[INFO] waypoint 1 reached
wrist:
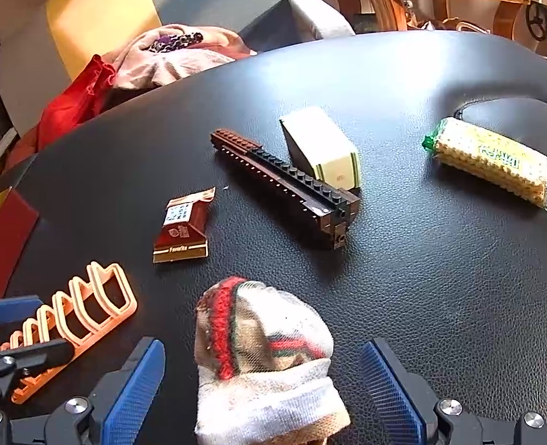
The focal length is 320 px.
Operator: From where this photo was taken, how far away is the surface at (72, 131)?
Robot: The distance between the camera and the surface at (72, 131) comes out to 47.1 centimetres.
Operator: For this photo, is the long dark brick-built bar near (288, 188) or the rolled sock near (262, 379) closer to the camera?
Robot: Between the long dark brick-built bar near (288, 188) and the rolled sock near (262, 379), the lens is nearest to the rolled sock.
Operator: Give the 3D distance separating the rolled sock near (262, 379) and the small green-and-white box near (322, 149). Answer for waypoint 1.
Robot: The rolled sock near (262, 379) and the small green-and-white box near (322, 149) sit about 14.0 centimetres from each other.
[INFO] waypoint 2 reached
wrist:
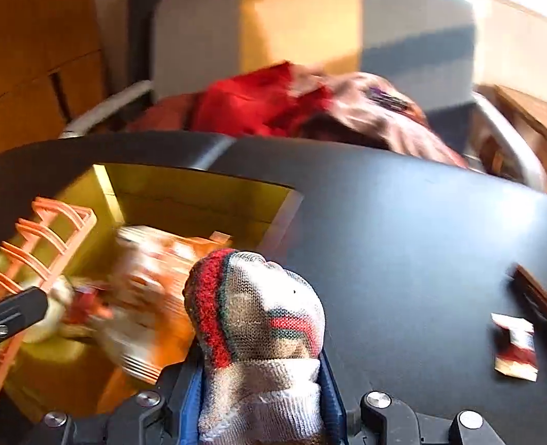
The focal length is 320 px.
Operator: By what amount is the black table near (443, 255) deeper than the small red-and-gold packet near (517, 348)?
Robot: The front-to-back separation from the small red-and-gold packet near (517, 348) back to the black table near (443, 255) is 11.0 centimetres.
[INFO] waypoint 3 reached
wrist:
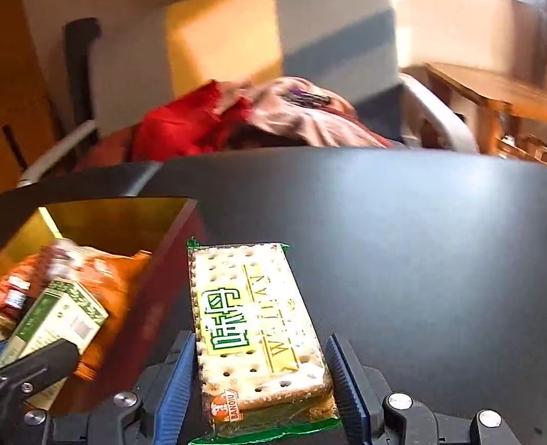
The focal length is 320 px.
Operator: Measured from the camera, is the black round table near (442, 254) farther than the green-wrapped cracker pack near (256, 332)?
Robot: Yes.
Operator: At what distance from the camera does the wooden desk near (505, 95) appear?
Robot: In camera coordinates, the wooden desk near (505, 95) has a depth of 69.7 centimetres.
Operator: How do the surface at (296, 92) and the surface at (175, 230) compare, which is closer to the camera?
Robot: Between the surface at (296, 92) and the surface at (175, 230), the lens is nearest to the surface at (175, 230).
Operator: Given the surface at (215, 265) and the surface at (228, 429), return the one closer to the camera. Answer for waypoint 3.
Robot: Looking at the surface at (215, 265) and the surface at (228, 429), what sits nearer the lens is the surface at (228, 429).
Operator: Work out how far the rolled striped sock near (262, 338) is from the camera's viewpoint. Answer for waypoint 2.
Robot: The distance from the camera to the rolled striped sock near (262, 338) is 8.9 centimetres.
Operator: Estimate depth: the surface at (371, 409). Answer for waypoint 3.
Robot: From the look of it, the surface at (371, 409) is 7.0 centimetres from the camera.
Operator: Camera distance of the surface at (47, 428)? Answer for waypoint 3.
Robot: The distance between the camera and the surface at (47, 428) comes out to 5.3 centimetres.
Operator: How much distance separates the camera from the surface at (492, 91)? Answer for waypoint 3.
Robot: In camera coordinates, the surface at (492, 91) has a depth of 72.4 centimetres.
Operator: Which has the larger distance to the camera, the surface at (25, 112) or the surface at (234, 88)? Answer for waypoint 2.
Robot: Ranking the surface at (25, 112) and the surface at (234, 88) by depth, the farther comes out as the surface at (25, 112).
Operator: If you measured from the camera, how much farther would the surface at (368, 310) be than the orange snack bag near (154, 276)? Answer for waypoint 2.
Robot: How much farther the surface at (368, 310) is than the orange snack bag near (154, 276) from the camera: 7.5 centimetres.
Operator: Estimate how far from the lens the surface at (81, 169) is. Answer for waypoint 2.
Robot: In camera coordinates, the surface at (81, 169) has a depth of 50.9 centimetres.
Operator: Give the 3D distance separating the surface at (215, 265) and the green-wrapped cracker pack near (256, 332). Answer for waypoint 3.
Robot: The real-world distance between the surface at (215, 265) and the green-wrapped cracker pack near (256, 332) is approximately 4.2 centimetres.
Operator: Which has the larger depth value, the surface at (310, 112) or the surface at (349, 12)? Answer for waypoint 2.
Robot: When the surface at (310, 112) and the surface at (349, 12) are compared by camera distance, the farther is the surface at (349, 12).
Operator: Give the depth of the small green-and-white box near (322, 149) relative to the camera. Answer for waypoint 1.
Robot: From where the picture was taken, the small green-and-white box near (322, 149) is about 19.4 centimetres away.
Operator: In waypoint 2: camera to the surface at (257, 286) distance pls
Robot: From where the picture was taken, the surface at (257, 286) is about 9.5 centimetres away.
